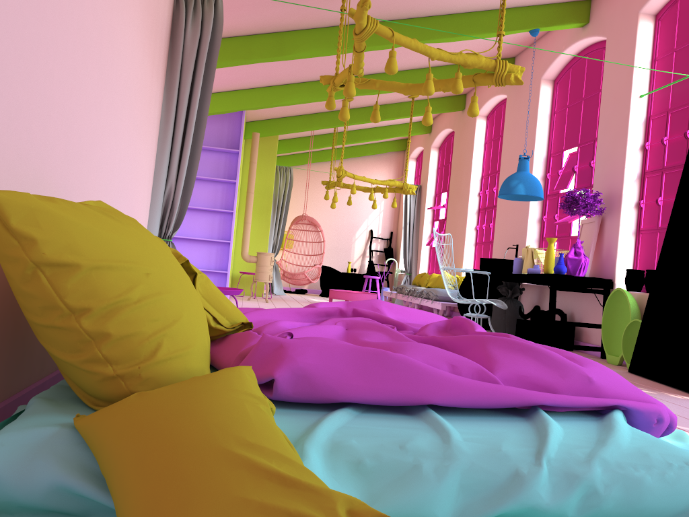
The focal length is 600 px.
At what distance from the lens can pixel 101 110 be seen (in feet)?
9.38

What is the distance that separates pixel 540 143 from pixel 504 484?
7.37 m

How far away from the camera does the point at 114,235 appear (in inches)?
63.5

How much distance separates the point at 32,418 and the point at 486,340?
1471 millimetres

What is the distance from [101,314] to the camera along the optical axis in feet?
4.94

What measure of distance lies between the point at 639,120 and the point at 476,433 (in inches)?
219

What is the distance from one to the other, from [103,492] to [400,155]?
14408mm

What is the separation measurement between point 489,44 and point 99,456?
8.14 m

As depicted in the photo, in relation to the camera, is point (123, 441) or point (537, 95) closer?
point (123, 441)

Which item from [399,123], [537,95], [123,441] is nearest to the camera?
[123,441]

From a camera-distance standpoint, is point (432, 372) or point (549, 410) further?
point (549, 410)

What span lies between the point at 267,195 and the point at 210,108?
3.24m

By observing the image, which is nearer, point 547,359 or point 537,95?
point 547,359

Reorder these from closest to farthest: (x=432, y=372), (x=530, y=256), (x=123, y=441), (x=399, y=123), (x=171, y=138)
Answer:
(x=123, y=441), (x=432, y=372), (x=171, y=138), (x=530, y=256), (x=399, y=123)

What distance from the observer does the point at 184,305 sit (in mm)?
1721

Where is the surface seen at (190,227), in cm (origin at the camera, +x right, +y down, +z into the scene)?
(-241, -60, 932)

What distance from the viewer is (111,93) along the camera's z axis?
301cm

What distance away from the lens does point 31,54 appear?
75.9 inches

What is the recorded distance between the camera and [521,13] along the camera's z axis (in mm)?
6941

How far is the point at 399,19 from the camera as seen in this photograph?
264 inches

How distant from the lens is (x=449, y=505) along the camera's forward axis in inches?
58.9

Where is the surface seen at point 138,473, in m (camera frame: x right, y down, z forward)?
(-0.40, 0.41, 1.17)

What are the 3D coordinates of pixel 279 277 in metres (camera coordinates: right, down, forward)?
(-1.39, 0.25, 12.78)
